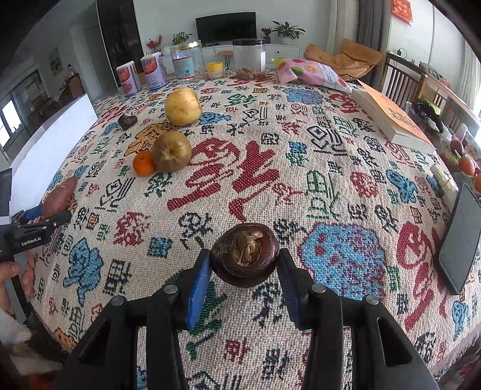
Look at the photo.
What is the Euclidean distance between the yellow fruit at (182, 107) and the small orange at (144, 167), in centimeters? 10.4
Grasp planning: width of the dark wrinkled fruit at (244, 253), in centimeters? 4.2
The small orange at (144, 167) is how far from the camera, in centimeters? 19.8
